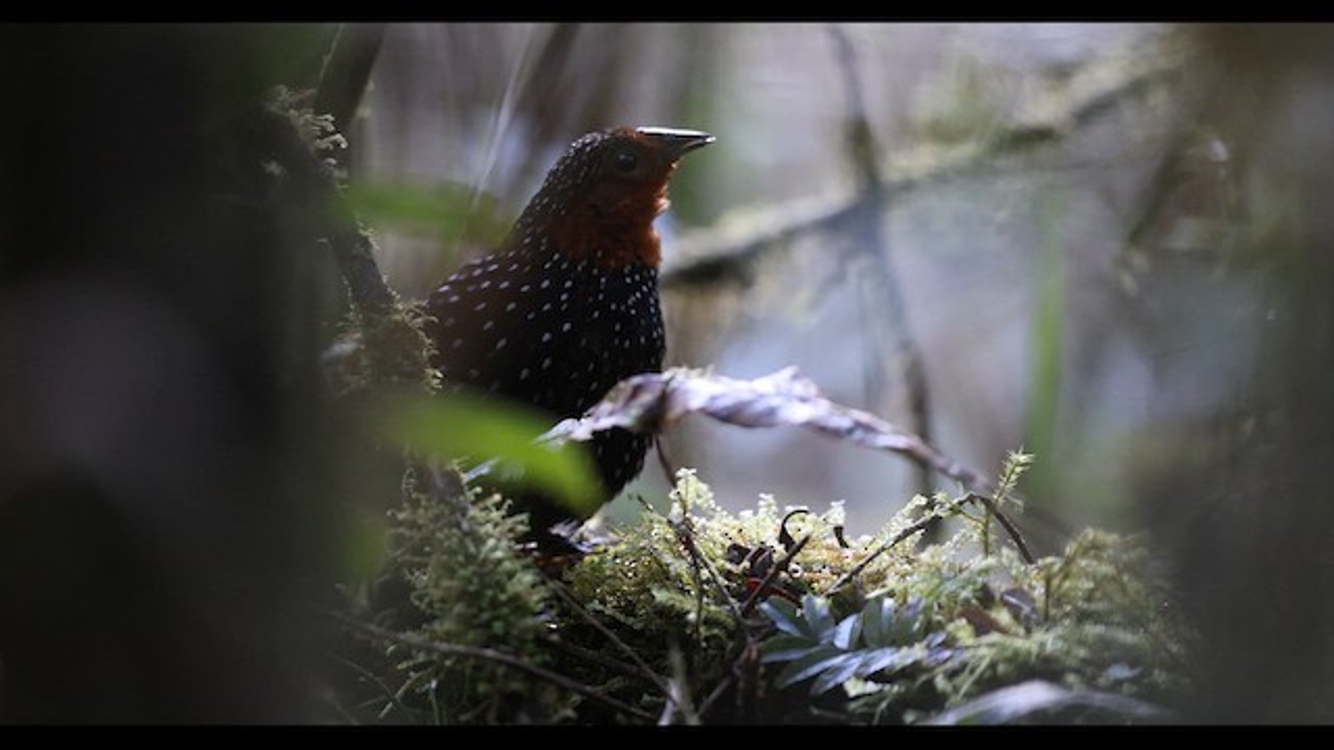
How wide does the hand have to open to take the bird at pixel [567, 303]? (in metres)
The real-world width of the bird at pixel [567, 303] is close to 0.078 m.
